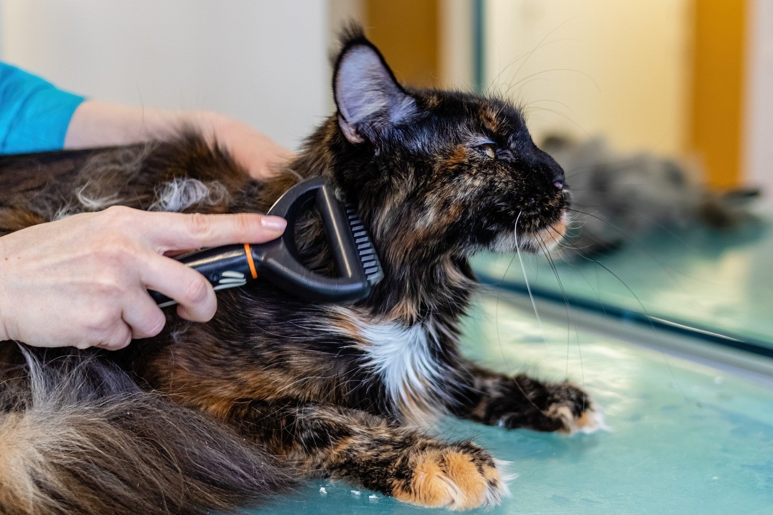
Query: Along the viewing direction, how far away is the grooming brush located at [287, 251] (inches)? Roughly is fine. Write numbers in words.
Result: Twenty-five inches
